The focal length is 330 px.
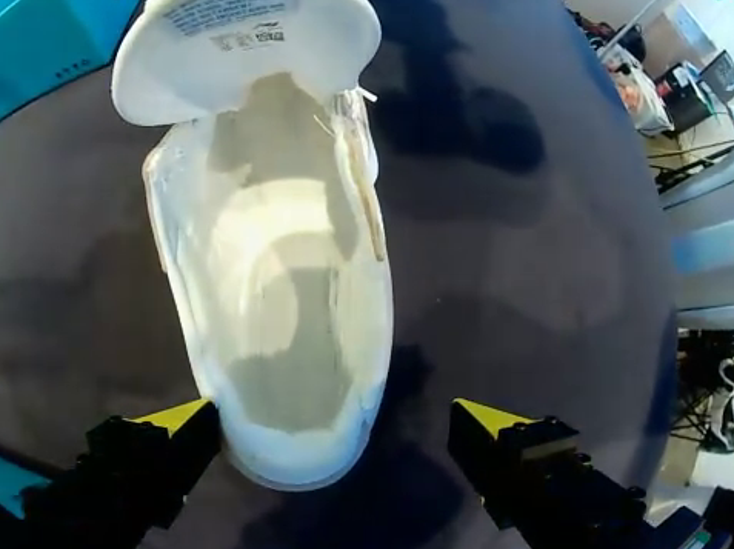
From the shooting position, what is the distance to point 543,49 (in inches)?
11.33

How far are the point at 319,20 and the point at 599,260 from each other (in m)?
0.30

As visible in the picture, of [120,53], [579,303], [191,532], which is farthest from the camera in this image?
[579,303]

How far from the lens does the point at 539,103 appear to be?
26.6cm

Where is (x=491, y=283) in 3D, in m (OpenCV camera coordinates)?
(0.091, 0.006, 0.225)

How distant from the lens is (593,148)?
27.1cm

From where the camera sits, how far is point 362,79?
0.771 feet

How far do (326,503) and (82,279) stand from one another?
0.25 metres

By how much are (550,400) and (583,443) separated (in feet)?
0.25

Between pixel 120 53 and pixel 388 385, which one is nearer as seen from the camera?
pixel 120 53

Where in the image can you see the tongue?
(248, 34)

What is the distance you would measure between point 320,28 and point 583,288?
0.906ft

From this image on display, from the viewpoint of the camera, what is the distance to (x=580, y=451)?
0.726 ft

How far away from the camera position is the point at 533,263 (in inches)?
9.23

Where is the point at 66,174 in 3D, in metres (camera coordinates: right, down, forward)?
(-0.258, -0.091, 0.182)

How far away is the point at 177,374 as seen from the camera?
18.2 centimetres

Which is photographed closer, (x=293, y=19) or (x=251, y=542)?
(x=293, y=19)

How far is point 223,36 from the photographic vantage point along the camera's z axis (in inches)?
2.77
